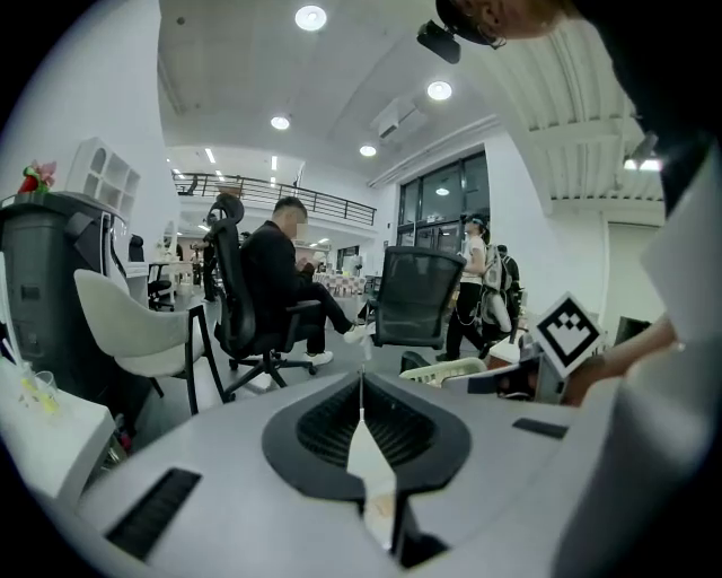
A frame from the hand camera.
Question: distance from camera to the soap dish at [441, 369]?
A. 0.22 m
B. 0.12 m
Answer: A.

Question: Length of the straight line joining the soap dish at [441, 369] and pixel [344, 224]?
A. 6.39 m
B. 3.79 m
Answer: A.

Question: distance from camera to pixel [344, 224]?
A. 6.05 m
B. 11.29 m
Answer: A.

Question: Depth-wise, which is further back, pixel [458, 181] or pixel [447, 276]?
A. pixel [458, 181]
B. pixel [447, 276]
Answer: A.

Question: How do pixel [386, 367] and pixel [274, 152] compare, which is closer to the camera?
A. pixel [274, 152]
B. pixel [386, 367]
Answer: B.

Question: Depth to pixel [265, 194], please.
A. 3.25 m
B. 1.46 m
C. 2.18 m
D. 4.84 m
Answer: D.

